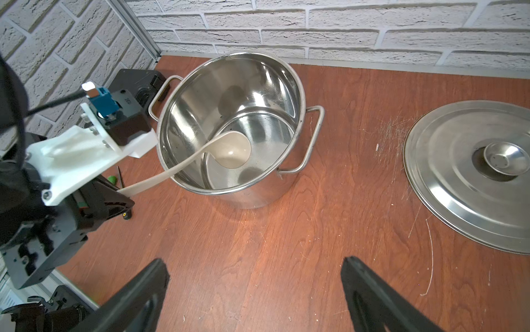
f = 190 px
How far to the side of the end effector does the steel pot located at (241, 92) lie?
left 1.5 inches
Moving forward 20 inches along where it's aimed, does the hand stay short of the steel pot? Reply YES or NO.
NO
